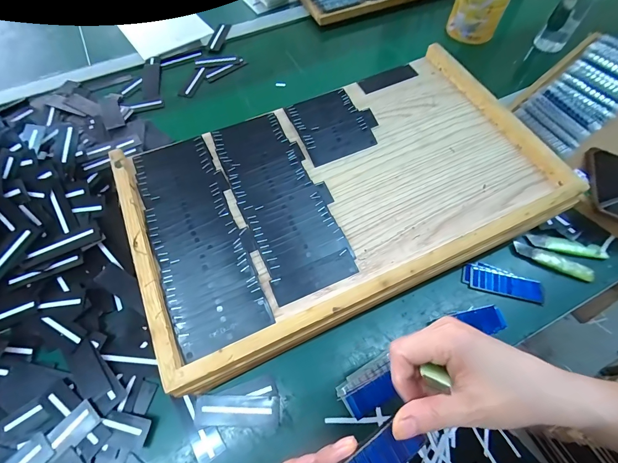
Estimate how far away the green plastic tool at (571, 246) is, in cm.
44.0
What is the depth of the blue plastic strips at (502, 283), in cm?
41.9
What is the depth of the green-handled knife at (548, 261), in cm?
43.0
